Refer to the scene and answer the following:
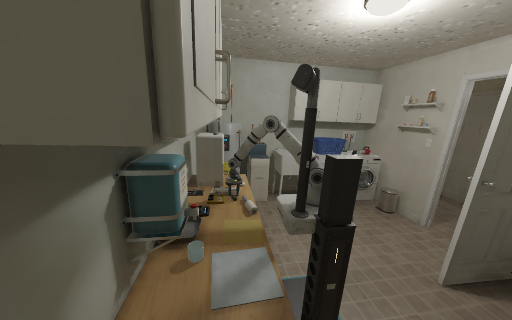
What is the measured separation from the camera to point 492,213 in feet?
5.19

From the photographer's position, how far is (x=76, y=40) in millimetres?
101

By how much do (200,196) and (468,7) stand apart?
2.60 m

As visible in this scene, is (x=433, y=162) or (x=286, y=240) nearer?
(x=286, y=240)

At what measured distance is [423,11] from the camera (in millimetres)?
1556

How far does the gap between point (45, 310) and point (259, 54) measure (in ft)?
10.46

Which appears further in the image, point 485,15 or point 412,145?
point 412,145

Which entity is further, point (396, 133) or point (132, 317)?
point (396, 133)

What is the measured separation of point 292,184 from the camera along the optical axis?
3.79 metres

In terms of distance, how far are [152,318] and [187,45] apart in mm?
729

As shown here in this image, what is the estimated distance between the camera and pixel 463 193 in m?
3.50

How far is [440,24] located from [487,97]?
269.2cm

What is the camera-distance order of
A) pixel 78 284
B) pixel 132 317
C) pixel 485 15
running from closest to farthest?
pixel 78 284, pixel 132 317, pixel 485 15

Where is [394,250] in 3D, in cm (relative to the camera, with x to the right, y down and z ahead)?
(162.9, 106.5, 215.6)

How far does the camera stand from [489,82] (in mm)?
3161

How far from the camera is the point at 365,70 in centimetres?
345.8

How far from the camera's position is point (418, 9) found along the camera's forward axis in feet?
5.03

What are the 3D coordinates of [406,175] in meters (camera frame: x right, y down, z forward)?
(2.412, 0.248, 2.938)

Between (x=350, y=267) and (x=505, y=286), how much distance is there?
140.8 centimetres

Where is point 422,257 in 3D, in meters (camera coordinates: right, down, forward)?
(1.875, 1.098, 2.064)

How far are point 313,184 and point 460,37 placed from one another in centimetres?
258.7

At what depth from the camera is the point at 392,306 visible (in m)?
1.50

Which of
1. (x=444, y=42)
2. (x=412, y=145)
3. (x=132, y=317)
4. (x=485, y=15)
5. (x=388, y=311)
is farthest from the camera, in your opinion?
(x=412, y=145)
